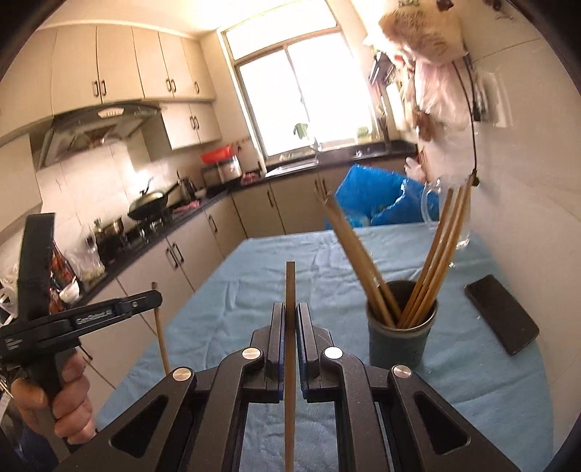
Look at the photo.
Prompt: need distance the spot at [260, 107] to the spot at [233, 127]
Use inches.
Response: Roughly 13.2 inches in a straight line.

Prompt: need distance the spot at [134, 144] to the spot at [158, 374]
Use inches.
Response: Roughly 72.6 inches in a straight line.

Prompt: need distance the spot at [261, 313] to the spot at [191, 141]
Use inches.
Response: Roughly 70.8 inches in a straight line.

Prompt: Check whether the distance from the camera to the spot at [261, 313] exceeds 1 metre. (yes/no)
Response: no

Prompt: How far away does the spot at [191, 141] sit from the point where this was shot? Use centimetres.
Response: Maybe 163.8 centimetres.

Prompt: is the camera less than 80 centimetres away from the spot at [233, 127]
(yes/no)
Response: no

